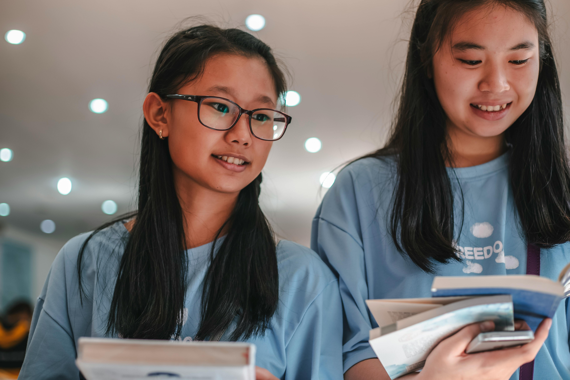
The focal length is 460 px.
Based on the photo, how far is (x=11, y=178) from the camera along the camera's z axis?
273 centimetres

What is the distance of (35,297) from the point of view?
152 inches

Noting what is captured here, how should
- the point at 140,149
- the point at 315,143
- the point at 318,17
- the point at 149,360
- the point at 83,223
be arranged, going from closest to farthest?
the point at 149,360 → the point at 140,149 → the point at 318,17 → the point at 315,143 → the point at 83,223

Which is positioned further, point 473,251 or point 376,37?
point 376,37

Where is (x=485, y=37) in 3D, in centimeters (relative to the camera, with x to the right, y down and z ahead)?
(49, -37, 112)

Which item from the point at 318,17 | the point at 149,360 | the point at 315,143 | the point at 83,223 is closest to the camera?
the point at 149,360

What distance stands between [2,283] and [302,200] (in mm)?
2773

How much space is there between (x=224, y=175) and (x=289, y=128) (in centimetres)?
122

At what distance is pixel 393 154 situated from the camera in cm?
136

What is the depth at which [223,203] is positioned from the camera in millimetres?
1286

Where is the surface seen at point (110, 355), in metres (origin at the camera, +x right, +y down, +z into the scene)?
(-0.24, 0.23, 0.62)

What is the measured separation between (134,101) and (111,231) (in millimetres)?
1215

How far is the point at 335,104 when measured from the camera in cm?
229

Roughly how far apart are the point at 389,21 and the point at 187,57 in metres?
1.16

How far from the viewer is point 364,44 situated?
6.84 ft

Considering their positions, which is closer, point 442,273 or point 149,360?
point 149,360

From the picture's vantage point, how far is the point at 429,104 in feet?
4.31

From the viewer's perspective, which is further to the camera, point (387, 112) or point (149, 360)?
point (387, 112)

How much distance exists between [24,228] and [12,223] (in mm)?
84

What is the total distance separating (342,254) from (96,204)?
7.08 feet

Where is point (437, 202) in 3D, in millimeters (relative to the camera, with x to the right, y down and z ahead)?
(403, 32, 1214)

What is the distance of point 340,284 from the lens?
1236mm

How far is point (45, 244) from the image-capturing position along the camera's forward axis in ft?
12.3
